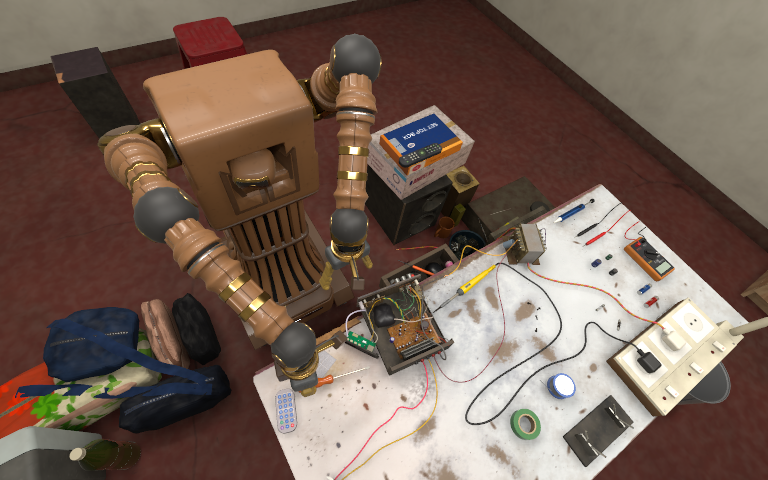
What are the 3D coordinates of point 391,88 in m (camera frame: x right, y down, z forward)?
(0.051, -1.040, 2.553)

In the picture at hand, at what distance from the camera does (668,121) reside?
234.2 centimetres

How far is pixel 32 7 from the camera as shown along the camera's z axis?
1.949 m

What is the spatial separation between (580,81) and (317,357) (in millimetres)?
2901

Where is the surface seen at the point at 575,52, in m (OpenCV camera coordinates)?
(1.372, -1.344, 2.664)

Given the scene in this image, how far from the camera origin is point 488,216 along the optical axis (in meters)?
1.904

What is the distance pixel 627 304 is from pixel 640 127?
6.627 ft

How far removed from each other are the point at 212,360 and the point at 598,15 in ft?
9.911

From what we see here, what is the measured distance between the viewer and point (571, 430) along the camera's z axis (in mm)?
839

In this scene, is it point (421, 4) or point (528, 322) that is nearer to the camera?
point (528, 322)

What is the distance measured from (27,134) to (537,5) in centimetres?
337.2

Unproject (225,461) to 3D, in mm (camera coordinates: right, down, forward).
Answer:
(-582, 814, 1366)

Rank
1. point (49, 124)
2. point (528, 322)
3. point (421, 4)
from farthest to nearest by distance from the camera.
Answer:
1. point (421, 4)
2. point (49, 124)
3. point (528, 322)

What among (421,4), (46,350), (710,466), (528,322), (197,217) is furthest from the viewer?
(421,4)

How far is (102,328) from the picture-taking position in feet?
4.256

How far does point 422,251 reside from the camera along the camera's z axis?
1.917 metres

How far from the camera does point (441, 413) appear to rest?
0.834 meters

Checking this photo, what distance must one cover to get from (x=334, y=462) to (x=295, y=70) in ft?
8.034

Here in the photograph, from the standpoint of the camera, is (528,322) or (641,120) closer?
(528,322)

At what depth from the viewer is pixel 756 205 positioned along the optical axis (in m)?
2.136

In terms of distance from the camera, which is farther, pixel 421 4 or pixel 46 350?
pixel 421 4

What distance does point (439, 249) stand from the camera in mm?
1086

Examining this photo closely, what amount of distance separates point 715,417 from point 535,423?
1.452 m
